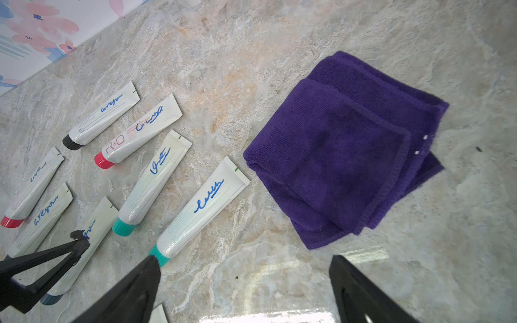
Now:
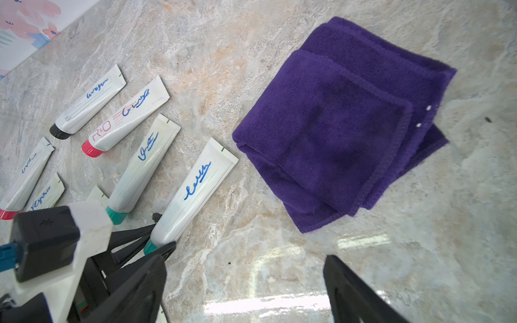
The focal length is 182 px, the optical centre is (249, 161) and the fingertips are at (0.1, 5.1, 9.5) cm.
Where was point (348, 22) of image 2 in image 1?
[351, 56]
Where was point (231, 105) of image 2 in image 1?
[241, 125]
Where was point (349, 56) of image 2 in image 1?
[353, 87]
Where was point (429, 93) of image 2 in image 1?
[425, 124]
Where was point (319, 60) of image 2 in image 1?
[325, 89]
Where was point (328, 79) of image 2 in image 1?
[334, 107]
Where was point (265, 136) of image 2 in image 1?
[275, 157]
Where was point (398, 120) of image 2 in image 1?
[398, 147]
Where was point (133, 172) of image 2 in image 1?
[144, 185]
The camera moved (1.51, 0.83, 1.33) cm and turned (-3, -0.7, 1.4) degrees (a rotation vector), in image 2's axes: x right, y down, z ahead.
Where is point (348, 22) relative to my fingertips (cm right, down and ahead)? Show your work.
Same point in image 1: (351, 56)
Lens distortion: small
Corrected for the turn = (351, 56) rotated by (3, 0.7, -1.4) degrees = (355, 39)
Parallax in y = 39 - 22 = 17 px
Pixels from centre = 39 - 161 = -122 px
Depth = (focal length * move down - pixels from centre * move ahead) / parallax = (182 * 0.83 - (-122) * 1.33) / 17 = (151.06 - (-162.26)) / 17 = 313.32 / 17 = 18.4 cm
Right of the camera ≈ 10.1 cm
Down from the camera ≈ -13.2 cm
Offset = (right, down, depth) - fingertips = (10.1, -13.2, 18.4) - (0.1, 5.1, 9.5) = (10.0, -18.3, 8.9) cm
If I closed now, would that point be between the fingertips? no
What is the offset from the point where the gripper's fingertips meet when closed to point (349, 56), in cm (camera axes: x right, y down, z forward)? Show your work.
Same point in image 1: (353, 87)
Lens distortion: small, but non-square pixels can throw off triangulation
Depth ≈ 18.7 cm
Right of the camera ≈ 10.3 cm
Down from the camera ≈ -10.2 cm
Offset = (right, down, depth) - fingertips = (10.3, -10.2, 18.7) - (0.1, 5.1, 9.5) = (10.2, -15.3, 9.2) cm
If I closed now, would that point be between the fingertips? no
